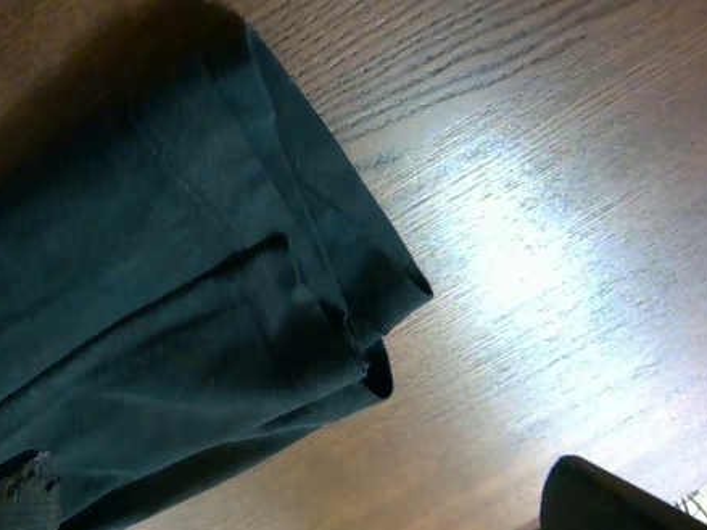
Q: Please find the distance between the dark cloth located at 131,327 and the gripper's fingertips.
A: 12.4 cm
